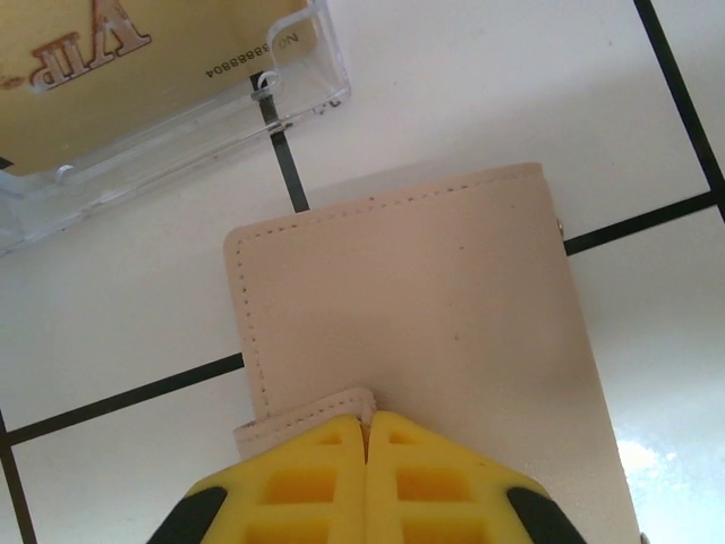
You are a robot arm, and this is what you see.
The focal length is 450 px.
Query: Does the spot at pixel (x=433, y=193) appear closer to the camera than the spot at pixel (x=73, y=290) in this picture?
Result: yes
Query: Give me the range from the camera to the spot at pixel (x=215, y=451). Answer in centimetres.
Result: 11.7 cm
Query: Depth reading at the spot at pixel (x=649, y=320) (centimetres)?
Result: 10.9 cm
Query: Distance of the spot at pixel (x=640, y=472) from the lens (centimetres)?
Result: 10.7 cm
